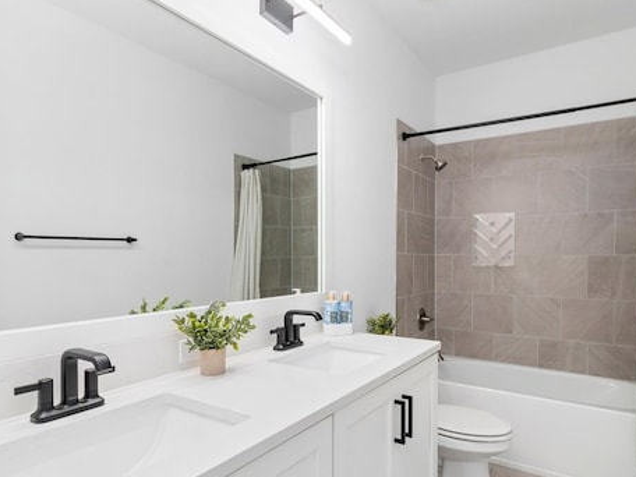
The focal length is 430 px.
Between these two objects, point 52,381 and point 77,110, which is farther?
point 77,110

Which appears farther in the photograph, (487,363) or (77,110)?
(487,363)

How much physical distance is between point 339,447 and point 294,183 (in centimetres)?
114

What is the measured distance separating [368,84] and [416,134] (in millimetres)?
602

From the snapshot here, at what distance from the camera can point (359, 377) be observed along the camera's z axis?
1231mm

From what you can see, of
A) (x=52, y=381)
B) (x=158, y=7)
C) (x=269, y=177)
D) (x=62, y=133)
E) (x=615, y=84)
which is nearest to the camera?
(x=52, y=381)

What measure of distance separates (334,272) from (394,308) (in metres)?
0.73

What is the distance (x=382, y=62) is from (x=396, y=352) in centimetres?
178

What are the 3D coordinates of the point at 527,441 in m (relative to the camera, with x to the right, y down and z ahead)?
(1.19, 1.16, 2.47)

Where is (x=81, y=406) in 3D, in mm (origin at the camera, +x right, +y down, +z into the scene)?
(-520, 370, 912)

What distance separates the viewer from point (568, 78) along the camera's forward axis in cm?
304

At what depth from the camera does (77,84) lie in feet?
3.57

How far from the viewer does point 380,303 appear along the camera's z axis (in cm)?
246

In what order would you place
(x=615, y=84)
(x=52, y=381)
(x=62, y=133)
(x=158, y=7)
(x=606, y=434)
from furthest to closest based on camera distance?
(x=615, y=84)
(x=606, y=434)
(x=158, y=7)
(x=62, y=133)
(x=52, y=381)

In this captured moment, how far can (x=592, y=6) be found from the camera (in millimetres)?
2584

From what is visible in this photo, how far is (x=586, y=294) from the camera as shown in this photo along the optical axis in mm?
2903

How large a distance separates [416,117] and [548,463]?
7.47ft

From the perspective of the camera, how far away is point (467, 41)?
293 cm

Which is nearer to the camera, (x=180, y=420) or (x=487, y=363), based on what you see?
(x=180, y=420)

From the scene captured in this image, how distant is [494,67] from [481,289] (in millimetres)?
1614

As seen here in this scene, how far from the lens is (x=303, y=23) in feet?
6.28

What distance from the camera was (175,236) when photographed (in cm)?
134

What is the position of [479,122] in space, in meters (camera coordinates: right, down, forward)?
(1.18, -0.85, 3.32)
